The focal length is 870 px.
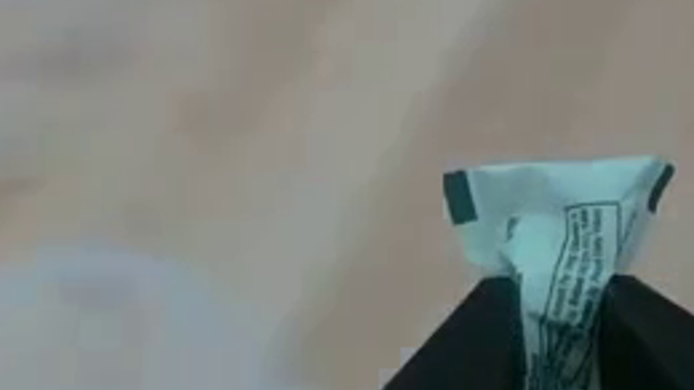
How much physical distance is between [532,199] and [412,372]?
4.1 cm

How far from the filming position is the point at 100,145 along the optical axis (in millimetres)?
275

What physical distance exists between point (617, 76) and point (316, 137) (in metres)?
0.095

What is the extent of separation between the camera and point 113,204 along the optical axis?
25.9cm

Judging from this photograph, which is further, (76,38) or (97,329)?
(76,38)

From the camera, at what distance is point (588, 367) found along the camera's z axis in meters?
0.102

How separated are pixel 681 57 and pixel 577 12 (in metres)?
0.039

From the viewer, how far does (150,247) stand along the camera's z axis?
24.8 cm

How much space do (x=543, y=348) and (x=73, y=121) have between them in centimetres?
21.4

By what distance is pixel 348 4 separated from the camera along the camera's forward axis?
29.9 cm

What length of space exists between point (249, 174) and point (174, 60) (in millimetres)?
60

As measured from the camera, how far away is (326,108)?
270 mm

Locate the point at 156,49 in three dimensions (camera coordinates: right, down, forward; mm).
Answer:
(-62, -49, 298)

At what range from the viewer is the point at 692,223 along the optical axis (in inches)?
8.78

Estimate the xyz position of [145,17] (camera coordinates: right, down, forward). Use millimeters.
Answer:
(-68, -62, 309)

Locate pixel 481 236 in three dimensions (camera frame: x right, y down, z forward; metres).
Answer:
(0.018, 0.005, 0.113)

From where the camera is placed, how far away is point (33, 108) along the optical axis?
28.9 cm

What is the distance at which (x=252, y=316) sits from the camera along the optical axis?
0.229 metres

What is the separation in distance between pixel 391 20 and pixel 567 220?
0.627 feet
